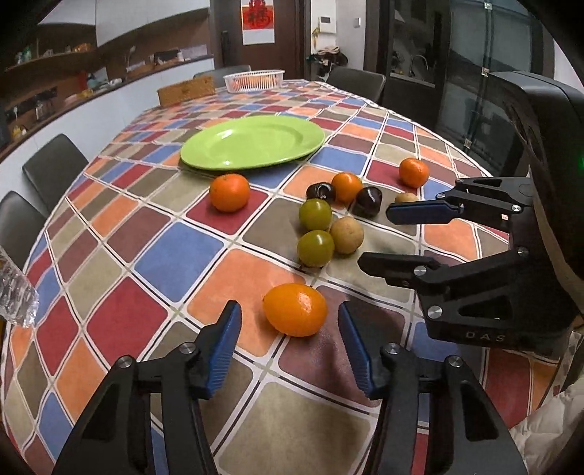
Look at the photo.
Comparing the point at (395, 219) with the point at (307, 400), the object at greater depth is the point at (395, 219).
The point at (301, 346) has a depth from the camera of 5 inches.
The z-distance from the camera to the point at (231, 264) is 7 inches.
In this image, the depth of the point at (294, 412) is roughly 4 inches.
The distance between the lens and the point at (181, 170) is 11 inches.
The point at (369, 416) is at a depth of 4 inches.
